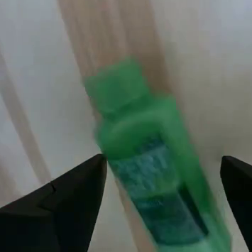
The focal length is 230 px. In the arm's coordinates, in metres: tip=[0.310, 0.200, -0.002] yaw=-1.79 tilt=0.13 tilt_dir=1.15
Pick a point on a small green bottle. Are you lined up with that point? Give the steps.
Small green bottle: pixel (152, 174)
Going straight down, the gripper lands at: (163, 164)
Offset right in the image ≈ -0.004 m
Offset up in the image ≈ 0.003 m
Image right, in the arm's axes = (cos(yaw), sin(yaw)) = (cos(-1.79), sin(-1.79)) = (-0.217, -0.976)
Image up, in the arm's axes = (-sin(yaw), cos(yaw)) = (0.976, -0.217)
Move = offset right × image right + offset up × image up = -0.004 × (-0.217, -0.976) + 0.003 × (0.976, -0.217) = (0.004, 0.003) m
Goal = tip + move = (0.310, 0.200) + (0.004, 0.003) = (0.314, 0.203) m
Distance to move = √(0.004² + 0.003²) = 0.005 m
Lined up (within 0.02 m)? 0.005 < 0.02, so yes
